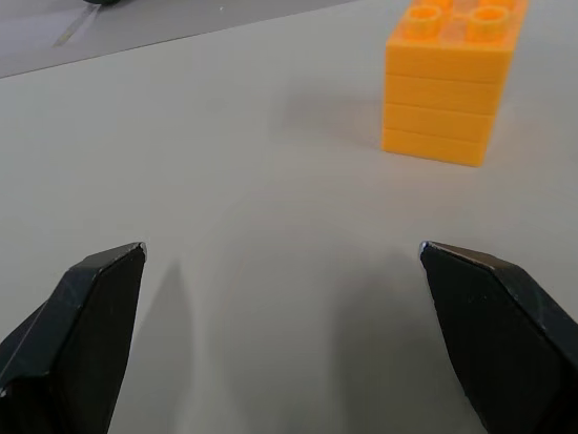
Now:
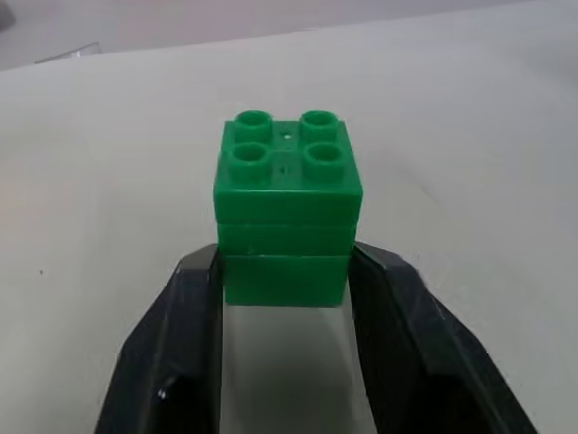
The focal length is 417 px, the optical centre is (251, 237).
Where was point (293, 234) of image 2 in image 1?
moved
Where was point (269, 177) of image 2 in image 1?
moved
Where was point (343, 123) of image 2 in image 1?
moved
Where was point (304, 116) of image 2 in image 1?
moved
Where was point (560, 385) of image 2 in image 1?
out of view
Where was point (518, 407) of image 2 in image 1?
on the gripper
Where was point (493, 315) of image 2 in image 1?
out of view
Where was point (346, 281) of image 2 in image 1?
on the gripper
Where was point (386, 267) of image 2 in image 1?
on the gripper
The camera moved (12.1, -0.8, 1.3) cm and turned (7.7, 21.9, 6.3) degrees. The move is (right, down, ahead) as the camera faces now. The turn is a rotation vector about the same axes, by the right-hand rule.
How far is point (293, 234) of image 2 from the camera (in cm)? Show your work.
Same point in image 1: it moved, so can't triangulate
Depth ≈ 9.3 cm
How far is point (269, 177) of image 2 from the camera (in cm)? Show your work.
Same point in image 1: it moved, so can't triangulate
Depth ≈ 9.0 cm
